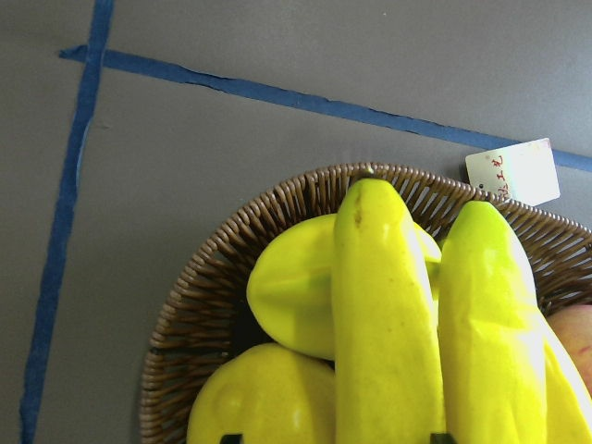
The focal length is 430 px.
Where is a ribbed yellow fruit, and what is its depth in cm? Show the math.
Position in the image: (288, 296)
Edges: (290, 348), (291, 227)
Span in pixels = sqrt((291 - 290)**2 + (348 - 227)**2) = 121 px
Physical span ~ 5.7 cm
Depth = focal length * physical span / span in pixels = 430 * 5.7 / 121 = 20.3 cm
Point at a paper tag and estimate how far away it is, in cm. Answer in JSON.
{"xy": [513, 172], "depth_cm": 27.9}
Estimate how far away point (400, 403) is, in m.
0.149
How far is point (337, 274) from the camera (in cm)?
16.7
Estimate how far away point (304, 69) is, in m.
0.259
